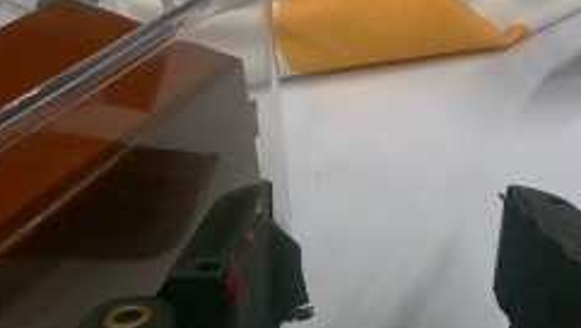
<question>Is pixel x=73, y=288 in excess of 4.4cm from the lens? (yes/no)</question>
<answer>Yes</answer>
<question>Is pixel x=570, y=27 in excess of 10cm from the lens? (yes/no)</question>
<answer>Yes</answer>
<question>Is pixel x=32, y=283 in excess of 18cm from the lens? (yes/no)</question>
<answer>No</answer>
